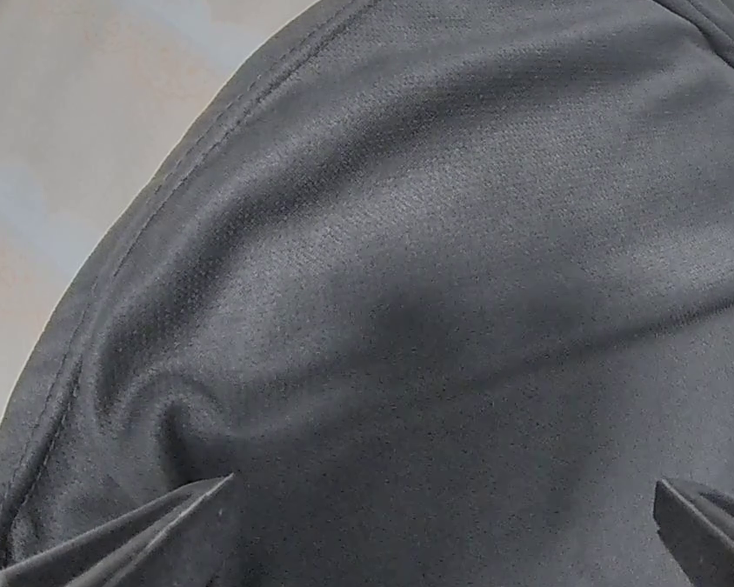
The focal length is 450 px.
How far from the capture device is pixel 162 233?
0.394 ft

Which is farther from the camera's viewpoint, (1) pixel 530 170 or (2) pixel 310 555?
(1) pixel 530 170

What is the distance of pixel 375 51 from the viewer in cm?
13.4

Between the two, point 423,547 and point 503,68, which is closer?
point 423,547

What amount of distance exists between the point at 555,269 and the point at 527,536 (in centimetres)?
8.2

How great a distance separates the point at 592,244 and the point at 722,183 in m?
0.08

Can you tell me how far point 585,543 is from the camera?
0.395 ft

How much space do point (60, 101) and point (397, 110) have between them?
0.11 m

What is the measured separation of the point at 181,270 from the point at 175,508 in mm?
61

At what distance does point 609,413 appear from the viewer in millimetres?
128

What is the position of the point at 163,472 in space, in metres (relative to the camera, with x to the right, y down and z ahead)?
(-0.052, 0.045, 0.108)

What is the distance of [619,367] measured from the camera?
0.429 ft

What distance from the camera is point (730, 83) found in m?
0.15

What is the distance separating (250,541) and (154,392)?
45 millimetres

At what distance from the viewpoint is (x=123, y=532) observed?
7.2cm

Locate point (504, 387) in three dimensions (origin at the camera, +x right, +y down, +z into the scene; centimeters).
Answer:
(3.9, 2.7, 12.4)

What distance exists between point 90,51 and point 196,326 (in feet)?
0.31

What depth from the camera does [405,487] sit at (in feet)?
0.38

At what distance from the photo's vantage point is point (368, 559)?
11.2cm

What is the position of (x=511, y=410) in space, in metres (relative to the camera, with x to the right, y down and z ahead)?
(0.041, 0.034, 0.123)

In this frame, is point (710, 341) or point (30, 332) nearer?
point (30, 332)
